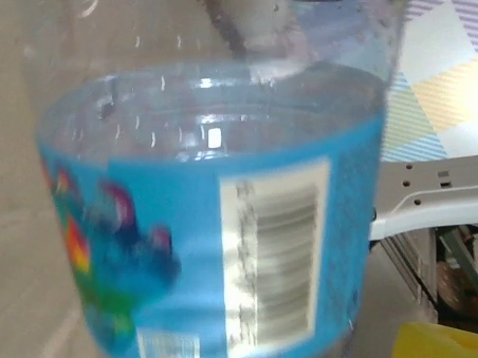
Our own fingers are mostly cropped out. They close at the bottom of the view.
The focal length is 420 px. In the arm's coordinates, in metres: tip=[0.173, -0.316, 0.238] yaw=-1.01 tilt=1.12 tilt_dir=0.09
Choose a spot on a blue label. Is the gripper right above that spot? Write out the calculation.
Blue label: pixel (166, 199)
Where the gripper would land: (183, 346)
Error right in the image ≈ -0.030 m
Error up in the image ≈ 0.016 m
Image right, in the arm's axes = (cos(yaw), sin(yaw)) = (cos(-1.01), sin(-1.01)) = (0.532, -0.847)
Image up, in the arm's axes = (-sin(yaw), cos(yaw)) = (0.847, 0.532)
Move = error right × image right + error up × image up = -0.030 × (0.532, -0.847) + 0.016 × (0.847, 0.532) = (-0.002, 0.034) m
Target = tip + move = (0.173, -0.316) + (-0.002, 0.034) = (0.171, -0.282) m
Length of the move = √((-0.002)² + 0.034²) = 0.034 m
Lined up (within 0.02 m)? 0.034 ≥ 0.02, so no
